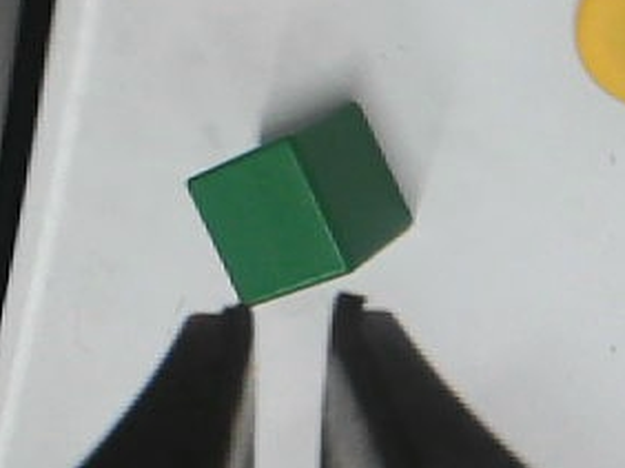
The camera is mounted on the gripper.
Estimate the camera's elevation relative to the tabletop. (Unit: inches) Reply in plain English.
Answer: The camera is at 12.7 inches.
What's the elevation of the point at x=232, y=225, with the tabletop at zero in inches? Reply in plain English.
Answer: Its height is 1.9 inches.
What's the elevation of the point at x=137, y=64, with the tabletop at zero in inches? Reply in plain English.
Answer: Its height is 0.0 inches.
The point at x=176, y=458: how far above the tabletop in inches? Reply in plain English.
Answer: Its height is 10.4 inches.
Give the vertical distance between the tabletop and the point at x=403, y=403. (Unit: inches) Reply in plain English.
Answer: It's 9.7 inches up.
